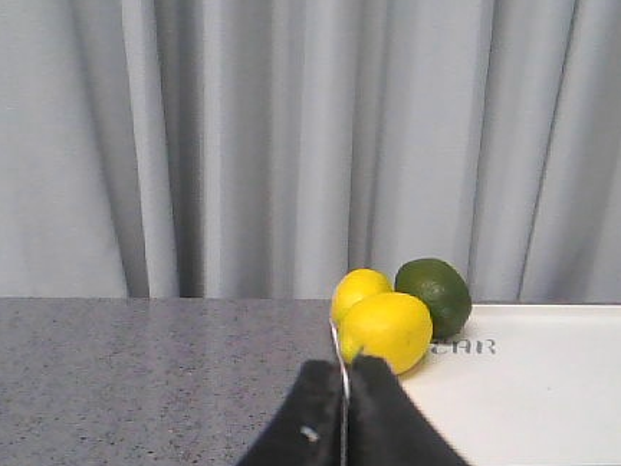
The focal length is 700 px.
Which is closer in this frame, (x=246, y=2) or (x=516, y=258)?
(x=246, y=2)

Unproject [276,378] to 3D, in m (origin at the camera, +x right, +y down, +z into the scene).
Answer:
(-0.026, 0.114, 0.551)

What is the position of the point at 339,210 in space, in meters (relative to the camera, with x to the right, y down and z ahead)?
(0.030, -0.022, 0.708)

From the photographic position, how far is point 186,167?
0.715 m

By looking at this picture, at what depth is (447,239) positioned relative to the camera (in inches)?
27.98

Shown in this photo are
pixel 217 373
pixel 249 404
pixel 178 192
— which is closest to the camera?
pixel 249 404

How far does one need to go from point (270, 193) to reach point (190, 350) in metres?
0.207

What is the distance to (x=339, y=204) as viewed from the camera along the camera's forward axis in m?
0.706

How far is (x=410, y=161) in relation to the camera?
0.701 metres

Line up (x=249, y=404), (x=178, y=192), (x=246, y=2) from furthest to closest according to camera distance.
(x=178, y=192) → (x=246, y=2) → (x=249, y=404)

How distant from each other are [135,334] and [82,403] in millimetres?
120

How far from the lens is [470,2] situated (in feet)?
2.110

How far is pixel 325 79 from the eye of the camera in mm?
667

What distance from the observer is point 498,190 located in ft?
2.327

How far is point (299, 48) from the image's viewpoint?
2.246ft

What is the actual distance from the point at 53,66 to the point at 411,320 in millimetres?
391

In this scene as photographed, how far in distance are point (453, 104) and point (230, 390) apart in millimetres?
342

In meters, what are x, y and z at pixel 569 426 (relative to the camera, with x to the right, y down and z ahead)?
(0.181, 0.135, 0.485)

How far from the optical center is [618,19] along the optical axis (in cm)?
68.1

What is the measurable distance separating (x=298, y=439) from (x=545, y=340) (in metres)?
0.577

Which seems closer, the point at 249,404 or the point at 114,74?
the point at 249,404

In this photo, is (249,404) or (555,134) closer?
(249,404)

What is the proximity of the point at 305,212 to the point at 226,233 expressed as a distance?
84mm
